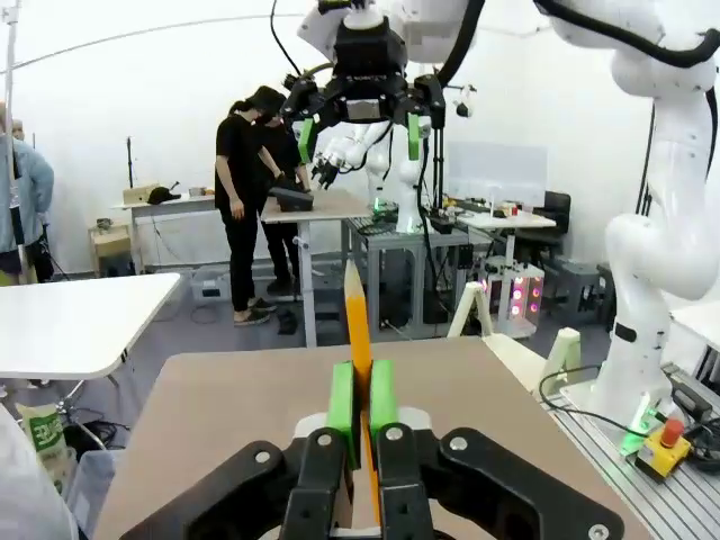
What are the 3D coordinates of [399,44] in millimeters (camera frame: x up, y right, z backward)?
(251, 40, -385)

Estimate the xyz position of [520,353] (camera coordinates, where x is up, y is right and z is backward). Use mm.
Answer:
(-217, 460, -1118)

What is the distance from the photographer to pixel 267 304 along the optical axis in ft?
10.419

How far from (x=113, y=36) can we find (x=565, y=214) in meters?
4.721

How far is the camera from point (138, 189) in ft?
9.961

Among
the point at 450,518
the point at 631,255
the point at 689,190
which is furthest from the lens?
the point at 631,255

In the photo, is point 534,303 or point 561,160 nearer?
point 534,303

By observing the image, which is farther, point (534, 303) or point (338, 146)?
point (534, 303)

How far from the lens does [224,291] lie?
3.457m

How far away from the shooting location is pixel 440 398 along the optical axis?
1.949 ft

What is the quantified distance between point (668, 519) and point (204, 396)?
776 mm

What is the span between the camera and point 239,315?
294.5 cm

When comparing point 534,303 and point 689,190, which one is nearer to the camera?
point 689,190

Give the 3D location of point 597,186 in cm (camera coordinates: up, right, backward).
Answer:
(80.5, 203.4, -306.4)

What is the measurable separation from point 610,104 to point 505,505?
366.2 centimetres

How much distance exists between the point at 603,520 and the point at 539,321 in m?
3.210

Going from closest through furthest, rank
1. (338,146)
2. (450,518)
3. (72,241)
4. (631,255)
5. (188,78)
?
(450,518) → (631,255) → (338,146) → (188,78) → (72,241)

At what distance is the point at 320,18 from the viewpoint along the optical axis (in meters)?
0.377

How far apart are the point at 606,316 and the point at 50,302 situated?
3.351 meters

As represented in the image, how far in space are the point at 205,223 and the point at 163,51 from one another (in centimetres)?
184.3

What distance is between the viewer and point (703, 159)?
0.485 m

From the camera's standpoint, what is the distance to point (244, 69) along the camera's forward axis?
3.492m

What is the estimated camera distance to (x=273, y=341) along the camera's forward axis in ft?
9.153
